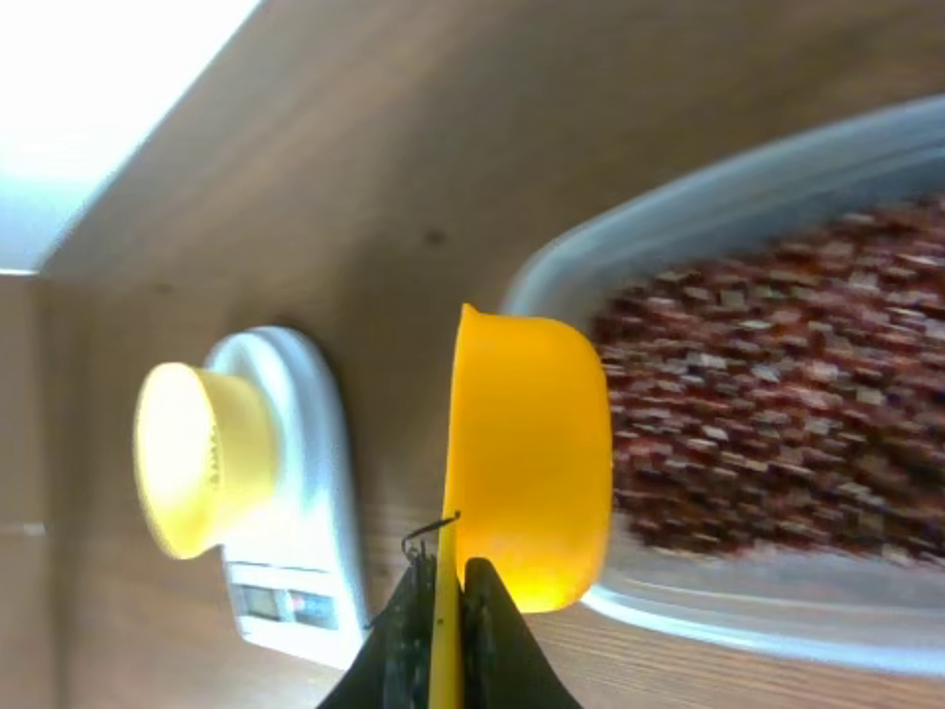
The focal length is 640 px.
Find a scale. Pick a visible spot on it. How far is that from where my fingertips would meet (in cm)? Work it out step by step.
Where the fingertips would meet: pixel (457, 588), depth ≈ 9.5 cm
Scale: pixel (264, 392), depth ≈ 39.9 cm
Forward = object depth − fingertip depth = 39.9 − 9.5 = 30.4 cm
Right of the fingertips ≈ -12.1 cm
Down from the fingertips ≈ -1.0 cm
Straight-line distance = √(forward² + right² + down²) = √(30.4² + (-12.1)² + (-1.0)²) = 32.7 cm
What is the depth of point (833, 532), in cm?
17.9
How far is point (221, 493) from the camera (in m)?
0.355
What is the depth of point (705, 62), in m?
0.239
